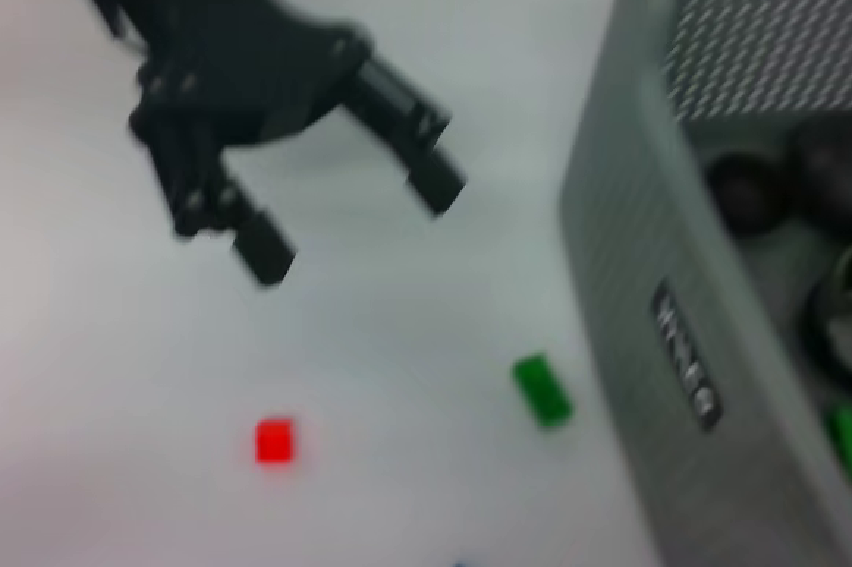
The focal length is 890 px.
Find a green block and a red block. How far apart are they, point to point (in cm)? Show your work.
Green block: at (550, 405), depth ~ 39.9 cm
Red block: at (276, 431), depth ~ 38.6 cm
Gap in the image plane ~ 12.1 cm
Depth gap = 39.9 - 38.6 = 1.3 cm
Straight-line distance = sqrt(gap in the image plane**2 + depth gap**2) = sqrt(12.1**2 + 1.3**2) = 12.2 cm
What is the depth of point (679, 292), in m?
0.317
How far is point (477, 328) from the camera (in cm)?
43.1
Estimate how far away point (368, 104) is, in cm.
33.8
